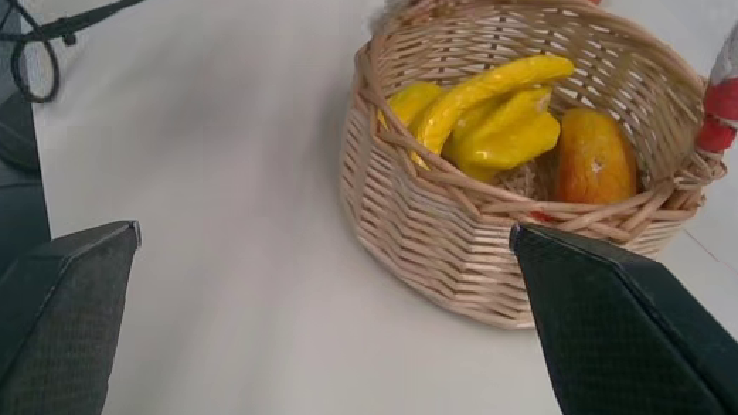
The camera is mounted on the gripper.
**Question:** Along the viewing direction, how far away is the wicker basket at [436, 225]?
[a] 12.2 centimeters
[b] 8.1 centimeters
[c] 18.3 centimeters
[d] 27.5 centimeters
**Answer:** d

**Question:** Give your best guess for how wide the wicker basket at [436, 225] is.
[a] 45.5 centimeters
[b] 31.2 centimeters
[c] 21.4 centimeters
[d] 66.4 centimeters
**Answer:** c

